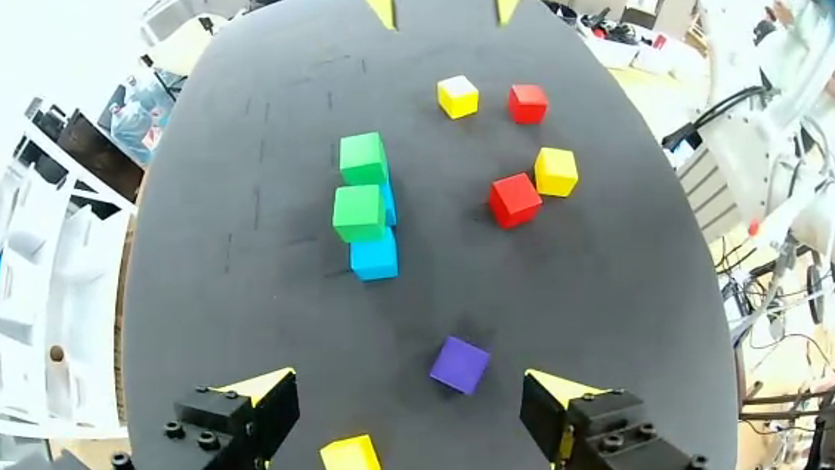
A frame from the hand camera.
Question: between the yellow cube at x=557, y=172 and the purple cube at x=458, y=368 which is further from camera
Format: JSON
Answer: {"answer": "yellow cube"}

